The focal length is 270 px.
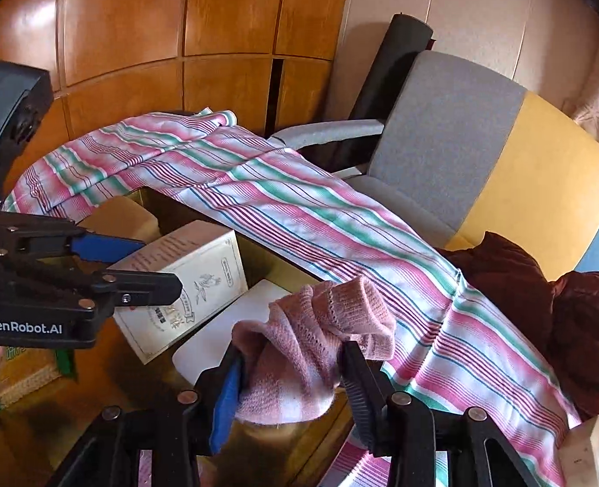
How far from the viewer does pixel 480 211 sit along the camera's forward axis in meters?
0.646

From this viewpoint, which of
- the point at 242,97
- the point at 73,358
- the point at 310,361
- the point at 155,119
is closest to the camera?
the point at 310,361

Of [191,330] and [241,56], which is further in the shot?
[241,56]

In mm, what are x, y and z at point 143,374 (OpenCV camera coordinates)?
(-112, 90, 149)

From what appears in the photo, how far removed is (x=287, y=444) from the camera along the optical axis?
13.1 centimetres

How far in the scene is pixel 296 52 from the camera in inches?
36.67

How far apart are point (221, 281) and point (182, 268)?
0.105 feet

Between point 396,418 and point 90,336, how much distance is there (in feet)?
0.360

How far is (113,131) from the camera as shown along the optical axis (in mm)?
514

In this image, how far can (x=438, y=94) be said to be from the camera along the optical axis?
650mm

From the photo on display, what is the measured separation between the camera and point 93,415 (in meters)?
0.115

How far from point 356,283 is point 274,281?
101 millimetres

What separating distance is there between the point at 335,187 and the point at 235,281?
0.232 metres

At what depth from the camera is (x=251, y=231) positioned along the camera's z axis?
0.279 metres

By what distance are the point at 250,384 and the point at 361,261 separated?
187 mm

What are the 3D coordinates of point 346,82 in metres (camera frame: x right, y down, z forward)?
(0.229, -0.796, 1.117)

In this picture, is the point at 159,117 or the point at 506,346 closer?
the point at 506,346

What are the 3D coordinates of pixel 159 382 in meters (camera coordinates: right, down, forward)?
(-0.097, 0.093, 0.146)

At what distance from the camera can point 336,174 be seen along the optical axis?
88.2cm

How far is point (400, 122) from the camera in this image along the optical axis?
761 mm

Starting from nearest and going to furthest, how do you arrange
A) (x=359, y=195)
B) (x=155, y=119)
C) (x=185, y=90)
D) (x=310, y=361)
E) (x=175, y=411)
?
1. (x=175, y=411)
2. (x=310, y=361)
3. (x=359, y=195)
4. (x=155, y=119)
5. (x=185, y=90)

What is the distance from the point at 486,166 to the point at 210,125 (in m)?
0.721

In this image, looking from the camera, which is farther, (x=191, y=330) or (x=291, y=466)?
(x=191, y=330)
